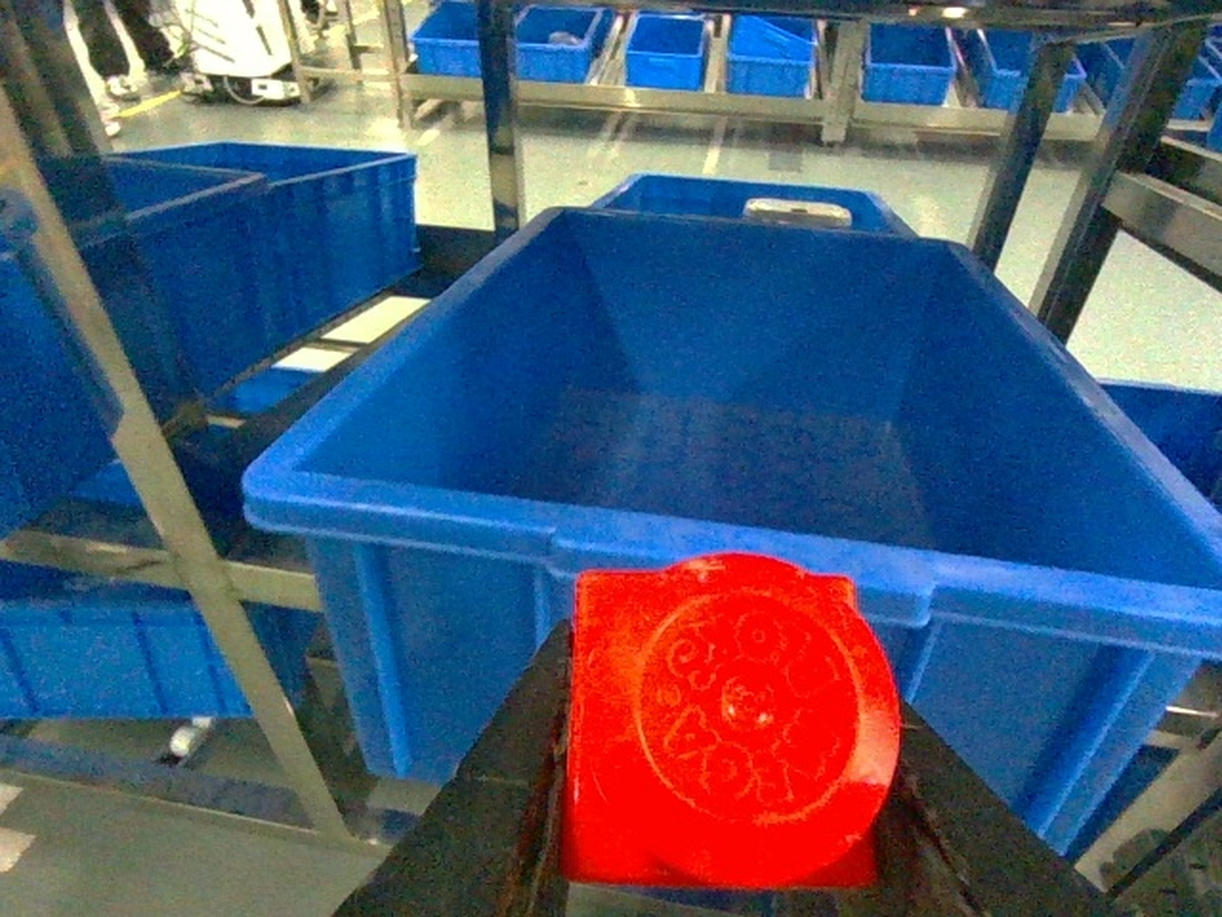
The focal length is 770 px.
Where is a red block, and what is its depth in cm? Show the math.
Pixel: (736, 721)
Endpoints: (571, 713), (899, 731)
Apparent size = √((899 - 571)² + (731 - 713)²) = 328 px
Actual size ≈ 2.9 cm
Distance from the camera = focal length × actual size / apparent size = 770 × 2.9 / 328 = 6.8 cm
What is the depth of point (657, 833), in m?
0.07
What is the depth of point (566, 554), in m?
0.25
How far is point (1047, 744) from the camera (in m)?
0.28
